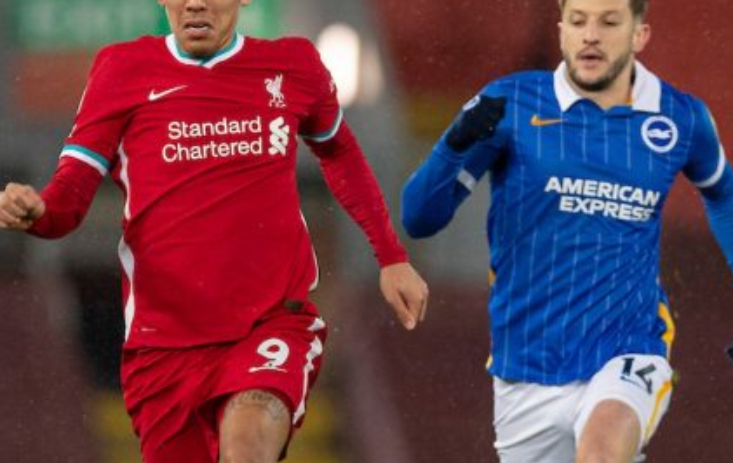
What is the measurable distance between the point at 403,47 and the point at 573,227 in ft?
108

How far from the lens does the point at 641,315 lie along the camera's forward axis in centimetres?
1059

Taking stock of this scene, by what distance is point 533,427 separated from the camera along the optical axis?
1080 centimetres

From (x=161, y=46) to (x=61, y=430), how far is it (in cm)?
2796

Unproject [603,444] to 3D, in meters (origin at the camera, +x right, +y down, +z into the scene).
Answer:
(0.61, 0.55, 10.07)

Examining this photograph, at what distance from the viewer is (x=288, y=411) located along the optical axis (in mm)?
9691

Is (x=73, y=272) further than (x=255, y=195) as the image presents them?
Yes

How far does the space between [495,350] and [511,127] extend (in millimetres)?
660

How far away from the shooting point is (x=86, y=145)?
9.87 meters

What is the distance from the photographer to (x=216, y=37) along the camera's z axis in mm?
10106

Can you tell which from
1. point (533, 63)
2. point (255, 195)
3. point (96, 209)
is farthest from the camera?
point (533, 63)

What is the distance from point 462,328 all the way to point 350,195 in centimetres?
2911

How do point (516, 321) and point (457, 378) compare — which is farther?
point (457, 378)

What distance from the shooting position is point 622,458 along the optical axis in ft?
33.1

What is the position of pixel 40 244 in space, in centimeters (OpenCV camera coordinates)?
(-285, 11, 3438)

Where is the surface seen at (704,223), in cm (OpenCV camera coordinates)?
(363, -8, 4215)

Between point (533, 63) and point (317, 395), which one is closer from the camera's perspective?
point (317, 395)

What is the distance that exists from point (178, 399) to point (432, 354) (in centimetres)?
3160

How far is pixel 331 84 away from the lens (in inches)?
416

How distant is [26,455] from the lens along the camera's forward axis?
3789 centimetres

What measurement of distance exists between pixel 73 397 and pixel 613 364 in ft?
93.4

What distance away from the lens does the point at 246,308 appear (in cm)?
984

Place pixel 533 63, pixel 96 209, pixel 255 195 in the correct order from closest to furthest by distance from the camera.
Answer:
pixel 255 195 < pixel 96 209 < pixel 533 63
